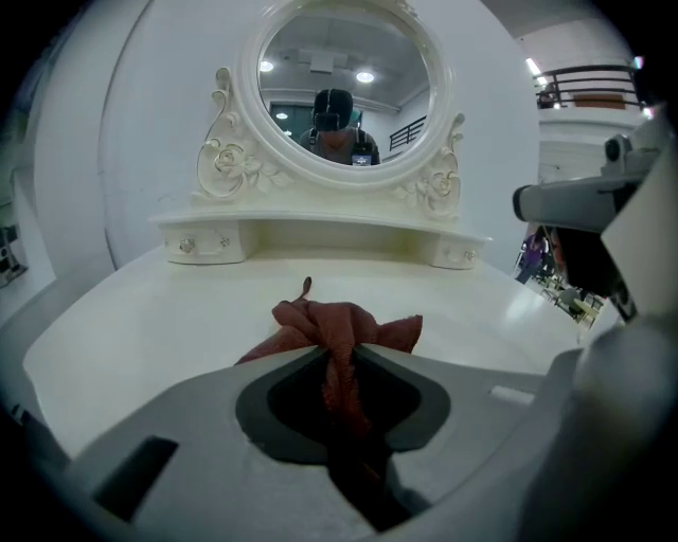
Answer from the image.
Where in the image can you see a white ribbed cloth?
Not visible.

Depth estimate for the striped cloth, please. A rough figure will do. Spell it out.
Not in this picture.

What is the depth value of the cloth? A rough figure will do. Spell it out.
Eleven centimetres.

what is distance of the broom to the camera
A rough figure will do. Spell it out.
Broom not visible.

